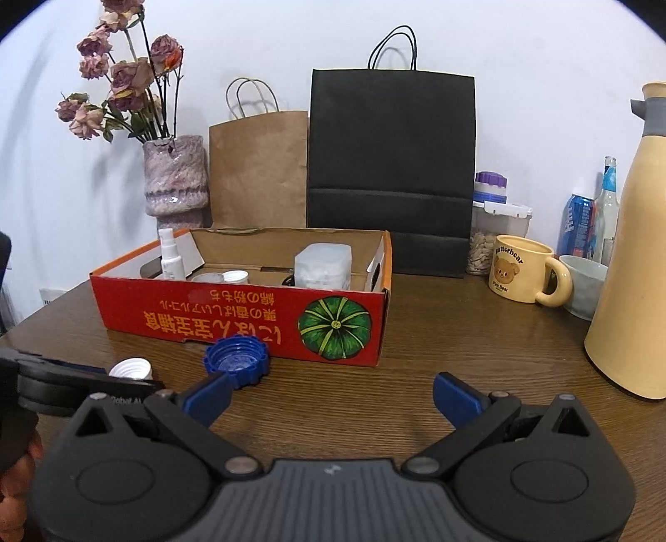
Checking pixel (531, 447) against pixel (264, 298), the one with less depth is pixel (531, 447).
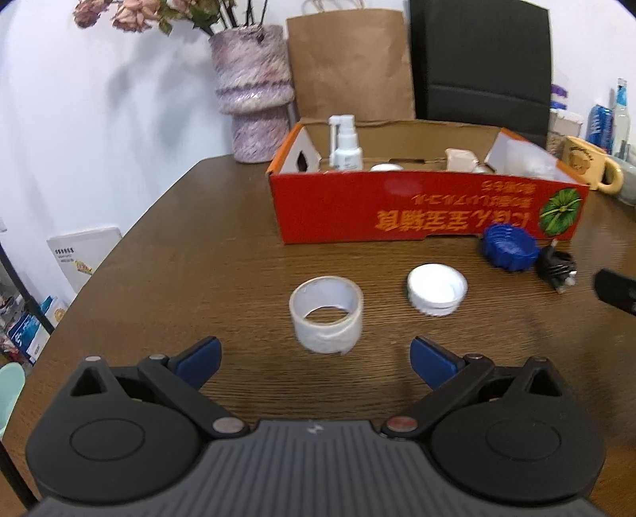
Checking pixel (426, 53) against pixel (542, 290), the one with less depth is pixel (542, 290).
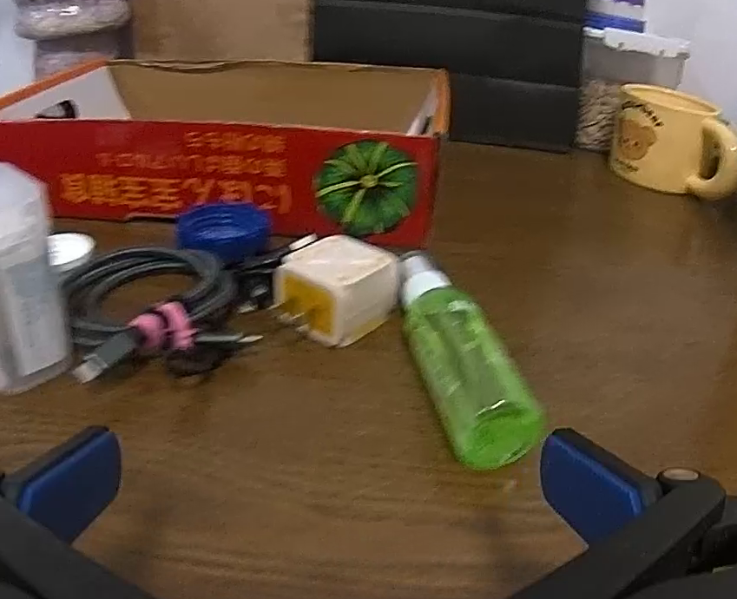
Checking pixel (129, 134) against pixel (529, 61), the one with less depth is pixel (129, 134).
